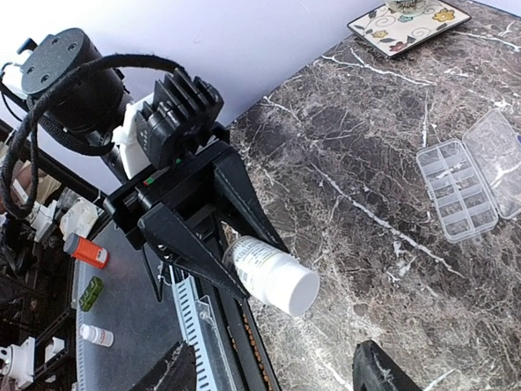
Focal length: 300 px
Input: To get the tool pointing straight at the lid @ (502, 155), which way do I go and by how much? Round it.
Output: It needs 0.29 m right and 0.01 m up.
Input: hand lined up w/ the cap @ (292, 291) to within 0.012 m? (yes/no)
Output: no
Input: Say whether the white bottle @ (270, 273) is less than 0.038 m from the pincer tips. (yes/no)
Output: no
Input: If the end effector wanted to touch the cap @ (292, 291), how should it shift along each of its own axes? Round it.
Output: Go 0.01 m right, 0.02 m down and 0.06 m forward.
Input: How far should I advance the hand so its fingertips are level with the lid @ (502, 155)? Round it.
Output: About 0.24 m along the axis.
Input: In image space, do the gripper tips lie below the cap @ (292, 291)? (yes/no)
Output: Yes.
